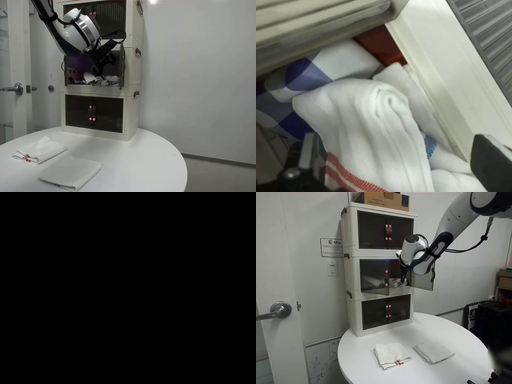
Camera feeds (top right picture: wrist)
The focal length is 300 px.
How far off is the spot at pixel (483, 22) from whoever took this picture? 28.0 centimetres
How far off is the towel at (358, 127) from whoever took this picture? 20.5 centimetres
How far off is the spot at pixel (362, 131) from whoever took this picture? 20.4 centimetres
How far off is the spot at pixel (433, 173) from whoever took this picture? 19.9 centimetres
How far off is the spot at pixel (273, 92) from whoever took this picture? 27.8 centimetres
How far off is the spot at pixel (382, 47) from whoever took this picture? 24.8 centimetres
